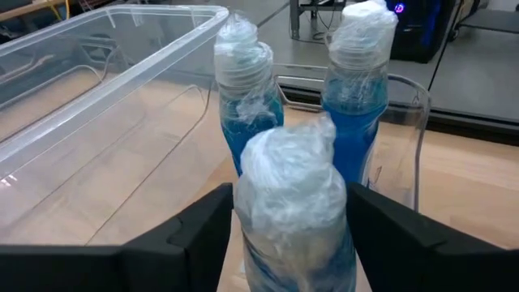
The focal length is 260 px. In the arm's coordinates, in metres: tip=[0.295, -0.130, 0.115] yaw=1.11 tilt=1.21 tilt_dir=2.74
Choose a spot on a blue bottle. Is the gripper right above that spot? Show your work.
Blue bottle: at (296, 203)
Going straight down, the gripper lands at: (285, 191)
Gap right in the image ≈ 0.004 m
Gap up in the image ≈ -0.018 m
Image right, in the arm's axes = (cos(yaw), sin(yaw)) = (cos(1.11), sin(1.11)) = (0.445, 0.896)
Image up, in the arm's axes = (-sin(yaw), cos(yaw)) = (-0.896, 0.445)
Move = gap right × image right + gap up × image up = 0.004 × (0.445, 0.896) + (-0.018) × (-0.896, 0.445) = (0.018, -0.004) m
Target = tip + move = (0.295, -0.130) + (0.018, -0.004) = (0.313, -0.134) m
Length of the move = √(0.018² + (-0.004)²) = 0.018 m
Lined up (within 0.02 m)? 0.018 < 0.02, so yes
